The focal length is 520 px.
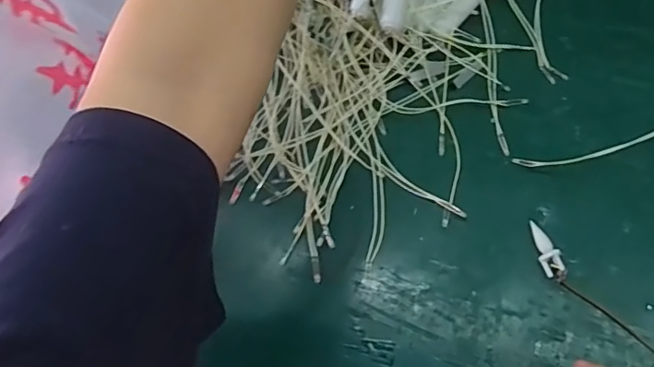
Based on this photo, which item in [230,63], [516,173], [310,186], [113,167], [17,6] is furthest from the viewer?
[310,186]

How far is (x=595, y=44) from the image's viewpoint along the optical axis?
39.3 centimetres

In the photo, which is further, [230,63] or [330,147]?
[330,147]

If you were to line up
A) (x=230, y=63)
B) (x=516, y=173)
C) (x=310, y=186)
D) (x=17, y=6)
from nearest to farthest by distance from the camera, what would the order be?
(x=230, y=63) → (x=17, y=6) → (x=516, y=173) → (x=310, y=186)

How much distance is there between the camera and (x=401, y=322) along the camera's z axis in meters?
0.36

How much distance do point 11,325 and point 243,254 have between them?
0.21 m

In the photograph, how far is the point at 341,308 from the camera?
373 mm

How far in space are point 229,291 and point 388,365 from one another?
125 millimetres

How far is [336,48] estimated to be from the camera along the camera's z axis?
1.340 ft

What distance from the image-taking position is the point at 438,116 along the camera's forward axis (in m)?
0.40

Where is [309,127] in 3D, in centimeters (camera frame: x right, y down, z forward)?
(-1.1, -4.5, 41.8)

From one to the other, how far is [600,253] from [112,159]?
0.30 meters

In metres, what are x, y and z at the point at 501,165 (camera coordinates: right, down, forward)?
(0.131, -0.013, 0.375)

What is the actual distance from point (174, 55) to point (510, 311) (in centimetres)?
25.6

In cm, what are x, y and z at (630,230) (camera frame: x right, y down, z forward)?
(21.1, 3.4, 33.5)

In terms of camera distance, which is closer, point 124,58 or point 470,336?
point 124,58

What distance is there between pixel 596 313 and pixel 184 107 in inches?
10.98

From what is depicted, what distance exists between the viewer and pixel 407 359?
35.2 cm

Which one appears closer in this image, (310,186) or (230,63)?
(230,63)

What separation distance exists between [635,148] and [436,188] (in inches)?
5.96

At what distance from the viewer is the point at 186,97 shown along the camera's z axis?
24.0 cm

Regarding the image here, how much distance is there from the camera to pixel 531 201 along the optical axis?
0.36 meters

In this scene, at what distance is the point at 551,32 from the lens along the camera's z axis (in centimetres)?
40.5
